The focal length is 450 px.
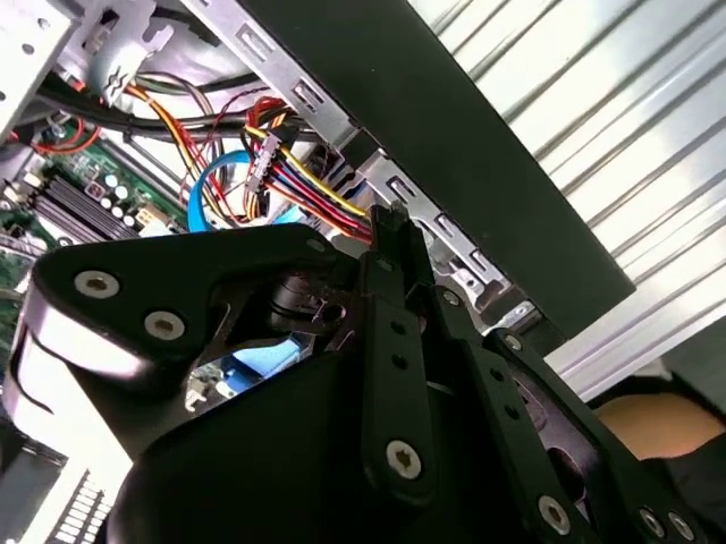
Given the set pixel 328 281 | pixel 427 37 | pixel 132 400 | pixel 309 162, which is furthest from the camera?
pixel 309 162

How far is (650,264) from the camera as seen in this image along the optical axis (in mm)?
388

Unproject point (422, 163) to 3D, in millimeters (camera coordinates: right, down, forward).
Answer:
(22, -38, 158)

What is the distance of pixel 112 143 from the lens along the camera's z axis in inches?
12.18

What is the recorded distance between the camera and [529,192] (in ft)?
0.542

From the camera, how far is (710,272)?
0.392 metres

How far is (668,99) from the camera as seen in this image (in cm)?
32.2

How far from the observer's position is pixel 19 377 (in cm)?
7.5

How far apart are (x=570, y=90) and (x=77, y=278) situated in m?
0.337

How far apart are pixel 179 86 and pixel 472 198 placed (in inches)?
8.34

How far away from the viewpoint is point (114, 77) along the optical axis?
0.242 m

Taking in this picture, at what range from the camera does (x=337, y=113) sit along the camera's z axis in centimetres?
15.2

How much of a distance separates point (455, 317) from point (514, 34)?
257 millimetres

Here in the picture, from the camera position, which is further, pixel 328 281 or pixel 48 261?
pixel 328 281

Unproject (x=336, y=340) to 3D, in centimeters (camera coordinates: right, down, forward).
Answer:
(-0.6, 1.6, 10.5)

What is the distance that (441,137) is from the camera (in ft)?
0.505

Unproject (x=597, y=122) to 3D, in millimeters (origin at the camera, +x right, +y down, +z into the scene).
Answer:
(174, -109, 328)

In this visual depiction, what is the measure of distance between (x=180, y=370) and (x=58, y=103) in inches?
8.65

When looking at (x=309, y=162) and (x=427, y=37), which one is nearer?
(x=427, y=37)

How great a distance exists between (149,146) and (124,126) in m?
0.059

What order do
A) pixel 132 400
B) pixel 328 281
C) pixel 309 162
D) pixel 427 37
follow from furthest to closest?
pixel 309 162 → pixel 427 37 → pixel 328 281 → pixel 132 400
